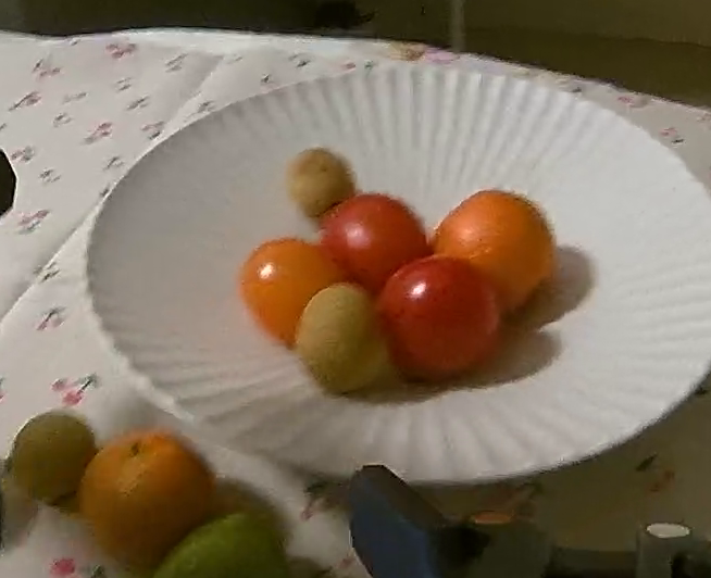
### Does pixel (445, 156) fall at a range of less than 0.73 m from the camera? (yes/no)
Yes

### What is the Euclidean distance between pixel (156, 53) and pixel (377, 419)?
Approx. 32.5 cm

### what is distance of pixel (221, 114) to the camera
Approx. 31.5 cm

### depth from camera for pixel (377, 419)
Approx. 21.3 cm

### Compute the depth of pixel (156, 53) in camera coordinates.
Approx. 45.8 cm

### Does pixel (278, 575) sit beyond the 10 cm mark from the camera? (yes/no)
Yes

